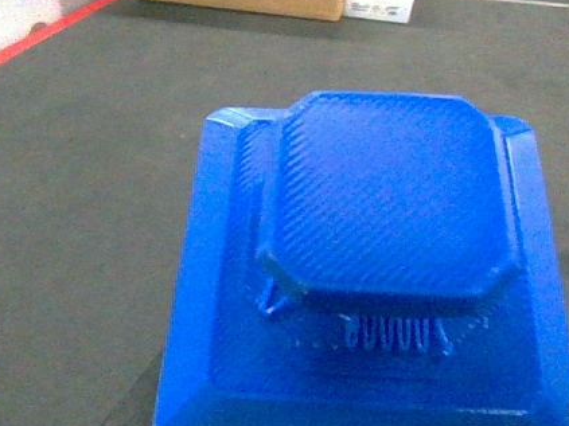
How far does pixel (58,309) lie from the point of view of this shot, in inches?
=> 18.3 inches
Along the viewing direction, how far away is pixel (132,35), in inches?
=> 40.9 inches
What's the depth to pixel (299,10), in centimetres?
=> 115.0 centimetres
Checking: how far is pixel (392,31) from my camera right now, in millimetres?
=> 1122 millimetres
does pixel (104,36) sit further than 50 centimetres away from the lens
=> yep
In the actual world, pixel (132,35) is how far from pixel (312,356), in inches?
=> 42.5 inches
